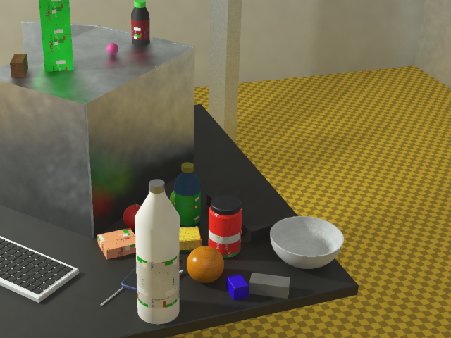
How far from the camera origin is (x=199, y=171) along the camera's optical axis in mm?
2180

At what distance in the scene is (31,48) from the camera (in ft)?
7.333

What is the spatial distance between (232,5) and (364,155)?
1132 mm

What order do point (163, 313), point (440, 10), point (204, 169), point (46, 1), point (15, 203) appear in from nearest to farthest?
1. point (163, 313)
2. point (46, 1)
3. point (15, 203)
4. point (204, 169)
5. point (440, 10)

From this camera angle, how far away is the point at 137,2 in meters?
2.003

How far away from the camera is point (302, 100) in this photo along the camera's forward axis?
480.4cm

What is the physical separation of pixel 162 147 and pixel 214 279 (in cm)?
47.8

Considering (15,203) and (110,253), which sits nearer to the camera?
(110,253)

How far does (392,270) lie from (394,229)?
323 millimetres

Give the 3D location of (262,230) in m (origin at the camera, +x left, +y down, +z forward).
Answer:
(-0.090, 0.151, 1.870)

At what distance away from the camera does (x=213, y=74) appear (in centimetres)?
395.0

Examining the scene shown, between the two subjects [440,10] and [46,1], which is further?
[440,10]

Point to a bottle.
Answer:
[157, 257]

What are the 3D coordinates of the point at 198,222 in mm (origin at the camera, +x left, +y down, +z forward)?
(68, 135, 1910)

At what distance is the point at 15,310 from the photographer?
1.609 m

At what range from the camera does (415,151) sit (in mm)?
4210

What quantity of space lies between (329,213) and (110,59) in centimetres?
189.8

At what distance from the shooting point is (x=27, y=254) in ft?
5.784
